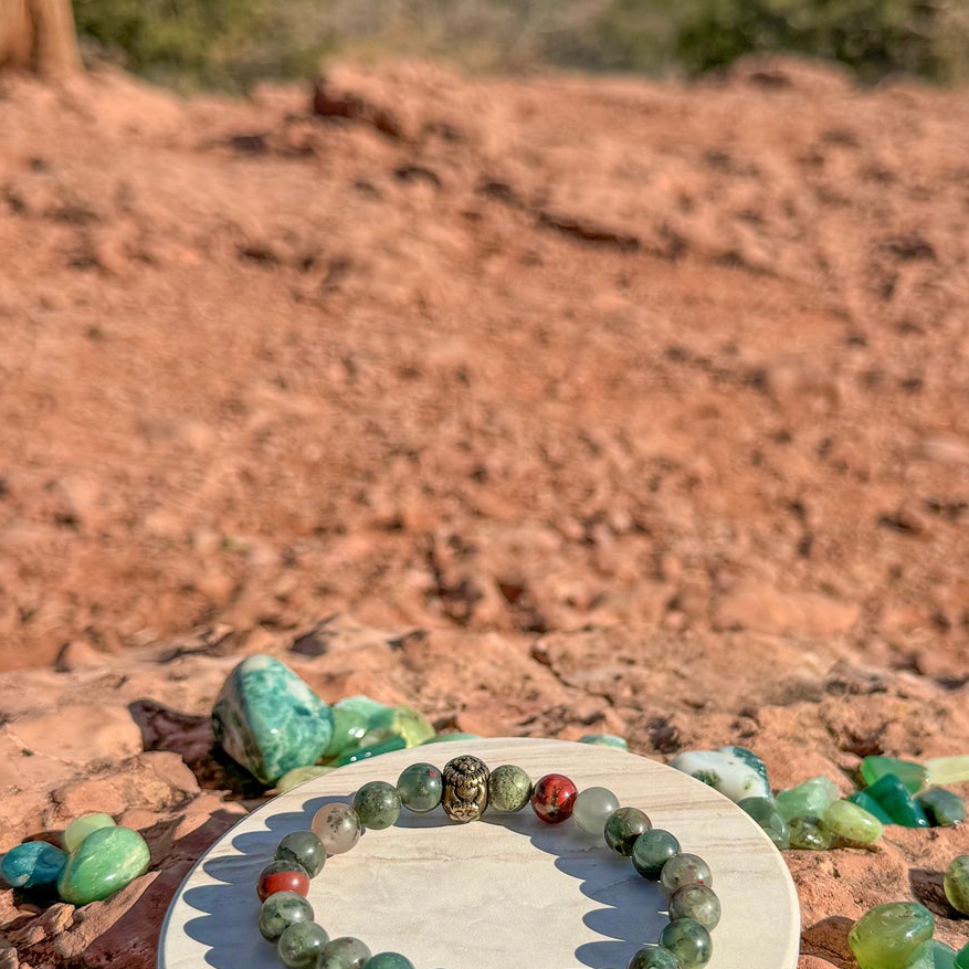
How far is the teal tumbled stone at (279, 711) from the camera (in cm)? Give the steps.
Opposite edges: (228, 676), (315, 763)
Real span ≈ 2.3 cm
Span in the image = √((315 - 228)² + (763 - 676)²) = 123 px
Focal length ≈ 1620 px
Depth = focal length × real span / span in the image = 1620 × 2.3 / 123 = 30.3 cm
